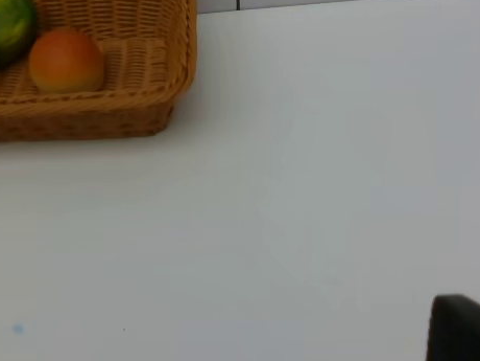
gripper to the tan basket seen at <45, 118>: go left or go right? left
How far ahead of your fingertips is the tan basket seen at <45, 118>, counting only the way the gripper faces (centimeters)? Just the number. 39.2
